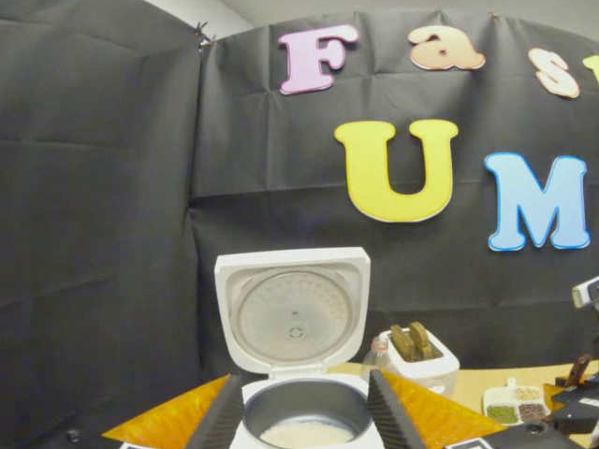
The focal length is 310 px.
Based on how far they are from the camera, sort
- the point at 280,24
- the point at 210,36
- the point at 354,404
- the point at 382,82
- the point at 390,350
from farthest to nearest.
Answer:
the point at 210,36, the point at 280,24, the point at 382,82, the point at 390,350, the point at 354,404

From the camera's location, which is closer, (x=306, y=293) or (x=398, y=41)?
(x=306, y=293)

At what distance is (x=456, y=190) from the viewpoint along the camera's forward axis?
2.441ft

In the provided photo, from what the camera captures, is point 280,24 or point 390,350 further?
point 280,24

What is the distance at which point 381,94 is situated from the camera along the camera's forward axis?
82.1 cm

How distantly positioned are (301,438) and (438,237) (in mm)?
656

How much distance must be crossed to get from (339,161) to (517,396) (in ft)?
2.848

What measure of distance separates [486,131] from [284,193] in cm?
64.9

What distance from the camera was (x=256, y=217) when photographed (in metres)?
0.952

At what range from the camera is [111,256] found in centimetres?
70.2

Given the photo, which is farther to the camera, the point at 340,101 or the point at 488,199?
the point at 340,101

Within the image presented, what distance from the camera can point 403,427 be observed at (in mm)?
79

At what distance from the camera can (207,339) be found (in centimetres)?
100.9

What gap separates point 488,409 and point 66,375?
3.284 ft

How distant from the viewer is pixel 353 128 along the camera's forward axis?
2.771 ft

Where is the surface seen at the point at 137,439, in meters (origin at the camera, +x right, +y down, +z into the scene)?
(-0.059, 0.085, 0.067)

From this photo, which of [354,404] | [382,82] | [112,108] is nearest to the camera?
[354,404]

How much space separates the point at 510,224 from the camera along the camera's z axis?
0.673 meters

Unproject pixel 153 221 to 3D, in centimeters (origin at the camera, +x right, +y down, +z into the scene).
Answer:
(-45.6, -1.9, 86.0)

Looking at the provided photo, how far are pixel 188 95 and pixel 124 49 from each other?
0.362 m

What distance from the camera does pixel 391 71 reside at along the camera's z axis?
805 mm

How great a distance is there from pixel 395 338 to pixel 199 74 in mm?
1290

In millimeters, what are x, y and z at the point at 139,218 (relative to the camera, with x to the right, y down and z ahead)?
(-479, -29, 809)
